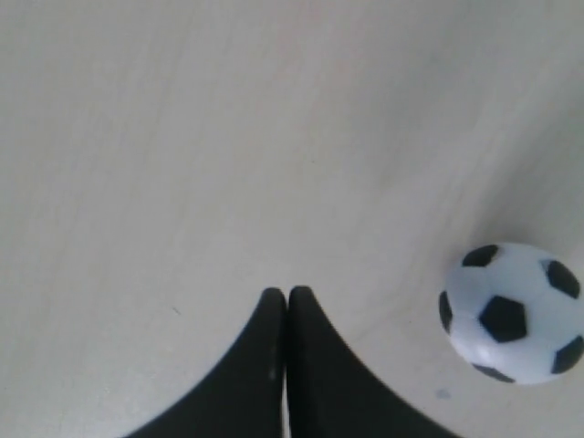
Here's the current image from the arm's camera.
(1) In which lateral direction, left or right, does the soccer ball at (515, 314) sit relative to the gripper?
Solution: right
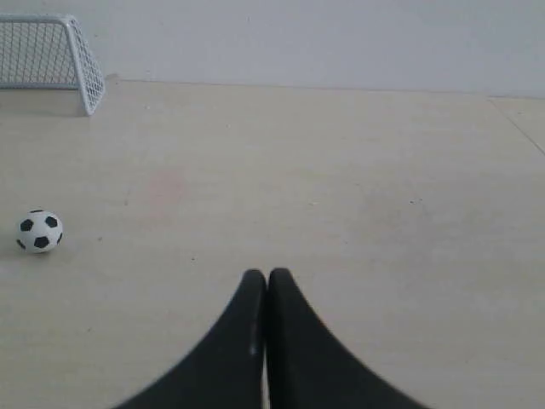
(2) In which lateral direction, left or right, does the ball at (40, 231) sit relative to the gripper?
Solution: left
